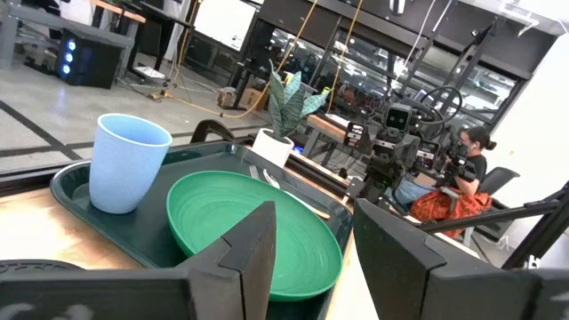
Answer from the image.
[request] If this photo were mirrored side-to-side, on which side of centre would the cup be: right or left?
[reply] Right.
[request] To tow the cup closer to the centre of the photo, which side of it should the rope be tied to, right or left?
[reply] Right.
